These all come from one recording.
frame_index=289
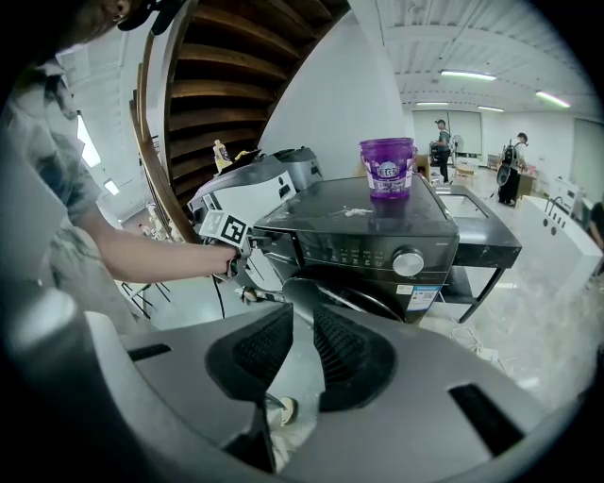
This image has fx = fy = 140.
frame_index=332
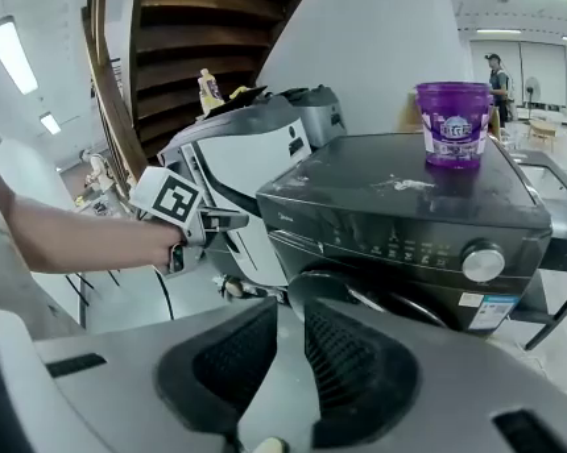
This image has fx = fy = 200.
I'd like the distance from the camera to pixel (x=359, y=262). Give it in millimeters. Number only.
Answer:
385
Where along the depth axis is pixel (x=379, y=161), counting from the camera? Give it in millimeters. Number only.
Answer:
470
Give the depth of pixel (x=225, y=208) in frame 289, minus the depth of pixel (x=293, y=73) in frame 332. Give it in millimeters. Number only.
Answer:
-759
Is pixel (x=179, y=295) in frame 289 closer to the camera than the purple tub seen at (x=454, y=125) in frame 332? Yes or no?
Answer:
No.
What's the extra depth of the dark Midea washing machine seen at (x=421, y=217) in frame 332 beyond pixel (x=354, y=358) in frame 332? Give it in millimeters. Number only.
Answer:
184
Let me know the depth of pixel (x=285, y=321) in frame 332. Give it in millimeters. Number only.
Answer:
1154
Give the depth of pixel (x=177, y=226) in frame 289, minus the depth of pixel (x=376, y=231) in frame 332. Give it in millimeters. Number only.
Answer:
942
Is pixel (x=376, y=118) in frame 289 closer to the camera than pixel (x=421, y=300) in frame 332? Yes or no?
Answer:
No.
